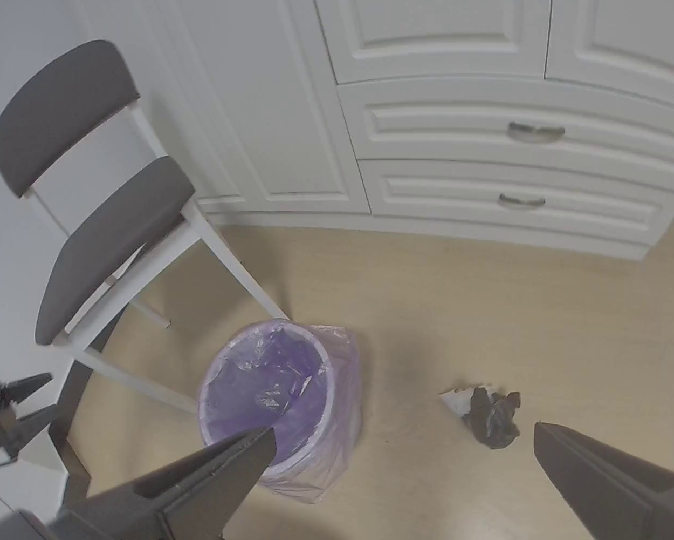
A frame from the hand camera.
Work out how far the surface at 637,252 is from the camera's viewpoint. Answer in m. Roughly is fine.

0.48m

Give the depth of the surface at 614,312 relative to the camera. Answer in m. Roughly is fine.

0.45m

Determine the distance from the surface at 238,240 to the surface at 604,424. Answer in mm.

1232mm

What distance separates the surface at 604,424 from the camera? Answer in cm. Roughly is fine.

34cm

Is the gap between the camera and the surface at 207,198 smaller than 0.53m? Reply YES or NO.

NO

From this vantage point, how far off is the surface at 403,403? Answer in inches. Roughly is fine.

21in

